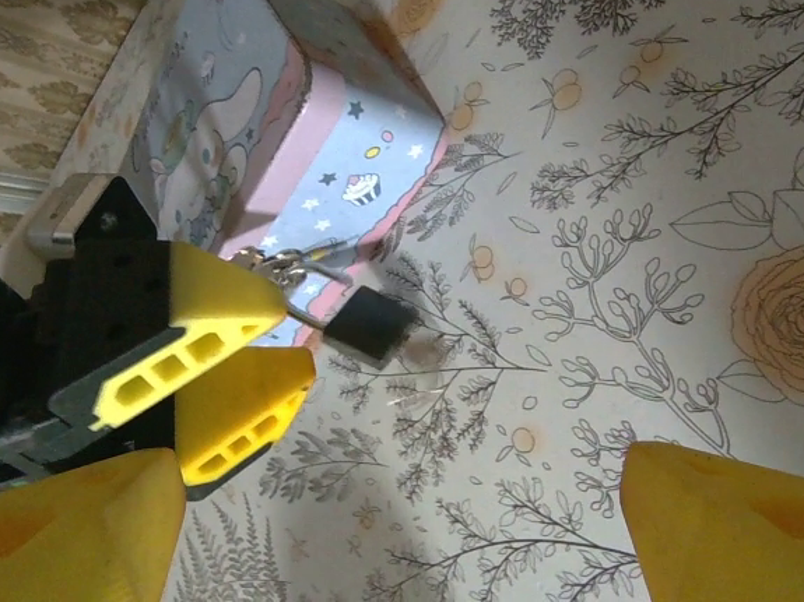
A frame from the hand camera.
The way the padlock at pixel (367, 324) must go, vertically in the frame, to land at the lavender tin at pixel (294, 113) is up.
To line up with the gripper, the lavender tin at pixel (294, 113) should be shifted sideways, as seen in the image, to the right.
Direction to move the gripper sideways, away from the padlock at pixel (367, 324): right.
